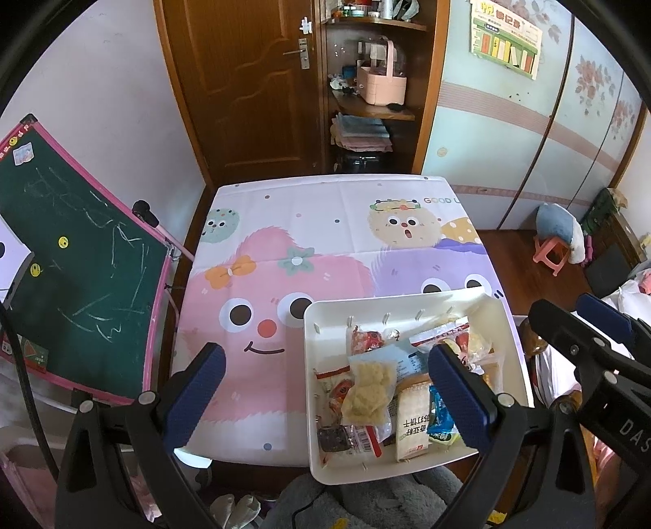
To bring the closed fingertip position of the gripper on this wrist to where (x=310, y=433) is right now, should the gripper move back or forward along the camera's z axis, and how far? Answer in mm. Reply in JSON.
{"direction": "forward", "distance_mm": 120}

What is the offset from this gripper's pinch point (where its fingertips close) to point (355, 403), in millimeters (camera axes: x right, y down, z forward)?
(39, 121, 146)

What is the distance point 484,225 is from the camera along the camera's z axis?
4.546ft

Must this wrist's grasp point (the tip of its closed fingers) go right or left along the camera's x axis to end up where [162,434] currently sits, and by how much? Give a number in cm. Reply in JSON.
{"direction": "left", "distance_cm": 5.1}

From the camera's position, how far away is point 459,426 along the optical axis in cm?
7.2

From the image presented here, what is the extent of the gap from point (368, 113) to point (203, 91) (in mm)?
1020

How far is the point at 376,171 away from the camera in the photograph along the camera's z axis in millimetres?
1277

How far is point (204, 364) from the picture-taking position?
8.9 cm

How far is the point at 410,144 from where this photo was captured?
95.8cm

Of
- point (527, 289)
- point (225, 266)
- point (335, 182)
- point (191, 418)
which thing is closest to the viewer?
point (191, 418)

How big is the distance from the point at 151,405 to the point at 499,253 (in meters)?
1.77

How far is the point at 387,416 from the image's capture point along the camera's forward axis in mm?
286

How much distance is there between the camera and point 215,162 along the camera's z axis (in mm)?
1518

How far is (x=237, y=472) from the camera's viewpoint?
2.529 ft

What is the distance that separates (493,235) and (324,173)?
1.26 metres

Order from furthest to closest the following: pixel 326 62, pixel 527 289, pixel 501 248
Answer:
pixel 501 248, pixel 527 289, pixel 326 62

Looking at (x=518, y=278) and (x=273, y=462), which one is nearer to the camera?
(x=273, y=462)

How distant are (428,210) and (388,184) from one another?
0.430 feet

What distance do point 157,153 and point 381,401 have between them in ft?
4.73

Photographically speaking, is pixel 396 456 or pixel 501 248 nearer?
pixel 396 456

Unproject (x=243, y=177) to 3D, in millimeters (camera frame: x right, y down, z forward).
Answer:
(-577, -710, 1647)

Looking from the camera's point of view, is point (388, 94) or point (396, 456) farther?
point (388, 94)

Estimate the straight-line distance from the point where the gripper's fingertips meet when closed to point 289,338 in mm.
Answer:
292

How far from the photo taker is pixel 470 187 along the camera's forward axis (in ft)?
3.66

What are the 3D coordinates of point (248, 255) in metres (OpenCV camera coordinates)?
(-0.158, -0.043, 0.508)

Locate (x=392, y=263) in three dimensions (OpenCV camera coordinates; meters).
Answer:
(0.136, -0.026, 0.484)

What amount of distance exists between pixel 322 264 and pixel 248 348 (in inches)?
8.29
